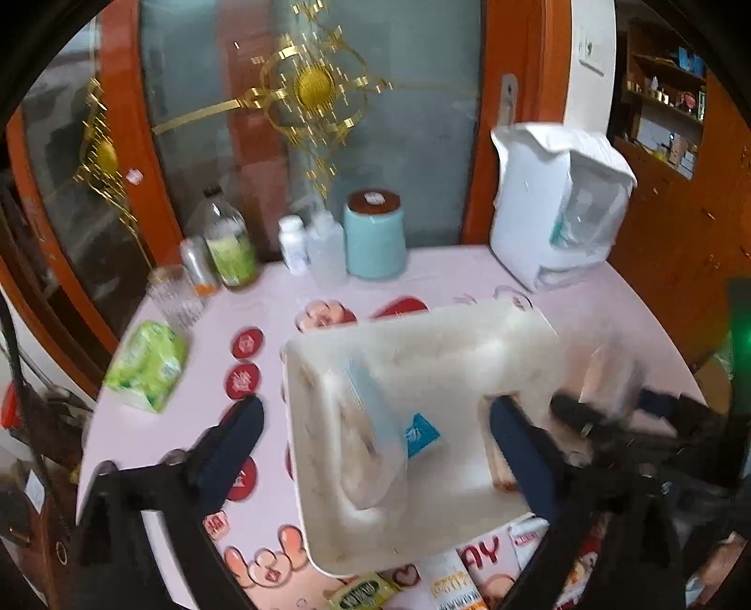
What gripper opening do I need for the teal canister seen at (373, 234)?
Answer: ~97 mm
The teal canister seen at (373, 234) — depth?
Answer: ~439 mm
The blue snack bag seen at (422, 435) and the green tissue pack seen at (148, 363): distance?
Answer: ~392 mm
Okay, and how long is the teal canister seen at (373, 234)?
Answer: ~156 mm
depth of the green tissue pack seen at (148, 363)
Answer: ~329 mm
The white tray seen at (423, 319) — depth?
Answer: ~332 mm
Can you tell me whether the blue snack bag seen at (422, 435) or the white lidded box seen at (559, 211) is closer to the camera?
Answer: the blue snack bag
